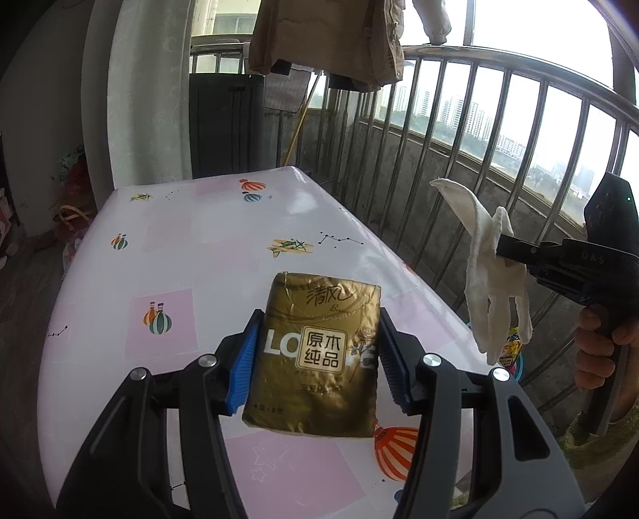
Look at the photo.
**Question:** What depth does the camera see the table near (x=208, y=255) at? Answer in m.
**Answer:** 0.353 m

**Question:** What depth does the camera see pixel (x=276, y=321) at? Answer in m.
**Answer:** 0.101 m

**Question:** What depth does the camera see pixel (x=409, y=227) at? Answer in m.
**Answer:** 1.157 m

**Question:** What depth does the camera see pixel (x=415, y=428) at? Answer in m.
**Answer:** 0.182 m

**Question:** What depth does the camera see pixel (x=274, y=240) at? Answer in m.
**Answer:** 0.406 m

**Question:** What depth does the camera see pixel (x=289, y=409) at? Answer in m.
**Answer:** 0.080 m

